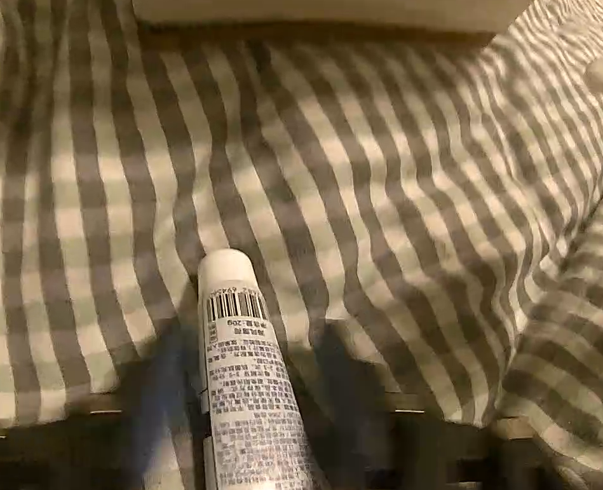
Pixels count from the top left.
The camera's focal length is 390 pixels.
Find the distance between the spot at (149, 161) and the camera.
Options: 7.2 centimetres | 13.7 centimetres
13.7 centimetres
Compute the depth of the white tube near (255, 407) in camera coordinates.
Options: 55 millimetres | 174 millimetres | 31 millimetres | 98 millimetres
98 millimetres
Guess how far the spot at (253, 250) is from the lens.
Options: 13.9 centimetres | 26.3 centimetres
13.9 centimetres
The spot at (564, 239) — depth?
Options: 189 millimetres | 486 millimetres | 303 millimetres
189 millimetres
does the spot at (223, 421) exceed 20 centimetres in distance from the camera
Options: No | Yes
No
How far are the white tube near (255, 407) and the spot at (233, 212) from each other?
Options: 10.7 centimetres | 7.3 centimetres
7.3 centimetres
